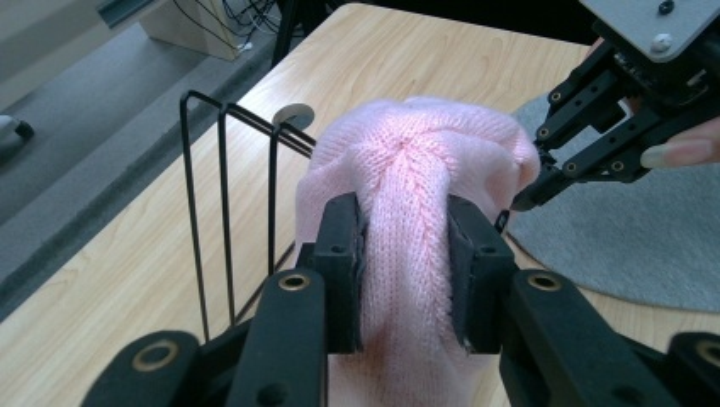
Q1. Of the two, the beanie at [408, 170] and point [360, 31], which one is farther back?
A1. Point [360, 31].

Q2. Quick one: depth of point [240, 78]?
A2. 57.5 inches.

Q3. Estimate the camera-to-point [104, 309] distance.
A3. 12.3 inches.

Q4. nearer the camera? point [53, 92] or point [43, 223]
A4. Point [43, 223].

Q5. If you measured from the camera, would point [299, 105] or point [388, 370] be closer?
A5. Point [388, 370].

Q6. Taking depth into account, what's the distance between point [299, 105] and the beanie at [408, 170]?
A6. 14.5 inches.

